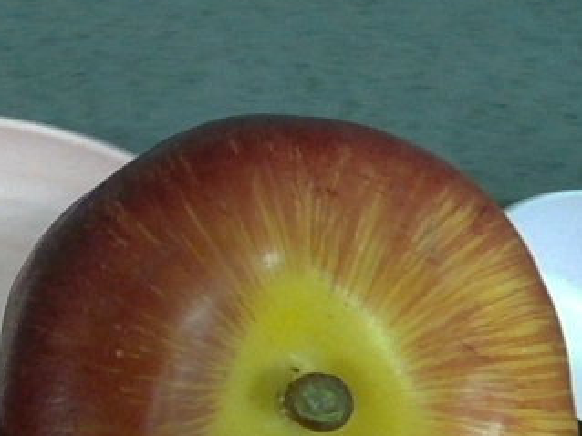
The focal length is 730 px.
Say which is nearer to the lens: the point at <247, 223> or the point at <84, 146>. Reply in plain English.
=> The point at <247, 223>, it seems.
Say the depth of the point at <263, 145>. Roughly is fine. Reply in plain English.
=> Maybe 3 inches.
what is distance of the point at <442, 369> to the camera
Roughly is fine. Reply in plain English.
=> 3 inches, roughly.
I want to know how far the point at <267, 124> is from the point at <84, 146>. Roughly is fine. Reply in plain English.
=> My estimate is 5 inches.
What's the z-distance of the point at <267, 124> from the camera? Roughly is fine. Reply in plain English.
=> Somewhere near 4 inches.
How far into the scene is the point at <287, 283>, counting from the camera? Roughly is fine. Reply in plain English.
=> 3 inches or so.
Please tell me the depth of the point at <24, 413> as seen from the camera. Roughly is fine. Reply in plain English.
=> The depth is 3 inches.
